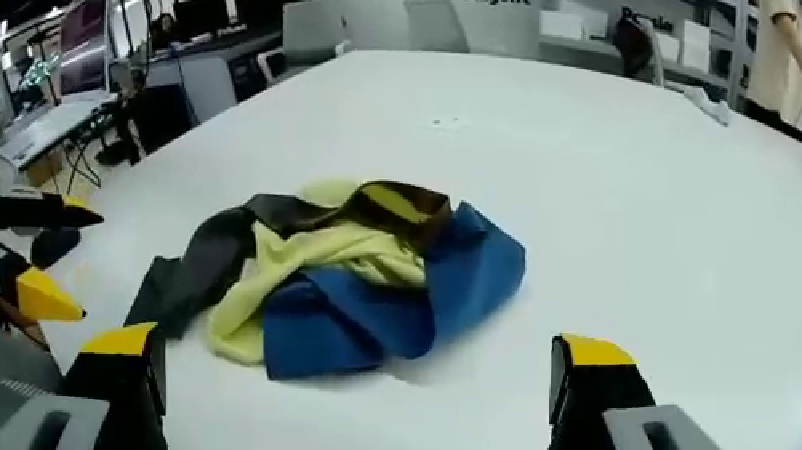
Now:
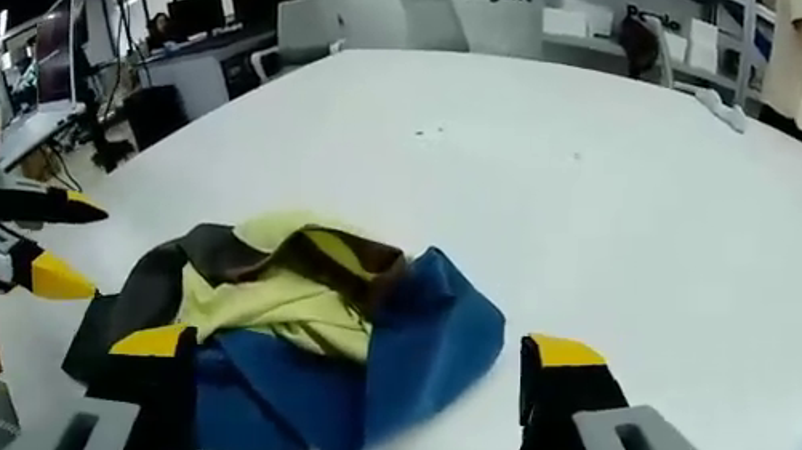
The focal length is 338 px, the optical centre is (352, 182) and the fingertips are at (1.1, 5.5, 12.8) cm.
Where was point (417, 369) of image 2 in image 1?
[465, 286]
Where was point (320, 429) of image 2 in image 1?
[394, 337]
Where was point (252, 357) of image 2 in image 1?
[332, 287]
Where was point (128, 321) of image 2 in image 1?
[194, 280]
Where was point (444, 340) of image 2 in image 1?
[482, 262]
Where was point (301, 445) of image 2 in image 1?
[377, 354]
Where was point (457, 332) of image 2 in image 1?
[490, 259]
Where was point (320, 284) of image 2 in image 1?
[378, 229]
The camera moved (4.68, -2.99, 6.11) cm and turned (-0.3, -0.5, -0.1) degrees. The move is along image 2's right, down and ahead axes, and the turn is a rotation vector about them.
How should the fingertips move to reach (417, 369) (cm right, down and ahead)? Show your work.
Match in image 1: (465, 286)
Lens distortion: too large to triangulate
Depth ≈ 15.7 cm
Right of the camera ≈ 3.5 cm
Down from the camera ≈ 9.9 cm
Offset = (right, down, depth) − fingertips = (3.5, 9.9, 15.7) − (1.1, 5.5, 12.8) = (2.4, 4.4, 2.9) cm
Between the fingers? no
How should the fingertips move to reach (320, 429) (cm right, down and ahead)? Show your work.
Match in image 1: (394, 337)
Lens distortion: too large to triangulate
Depth ≈ 14.5 cm
Right of the camera ≈ -1.7 cm
Down from the camera ≈ 13.3 cm
Offset = (right, down, depth) − fingertips = (-1.7, 13.3, 14.5) − (1.1, 5.5, 12.8) = (-2.8, 7.8, 1.7) cm
Between the fingers? no
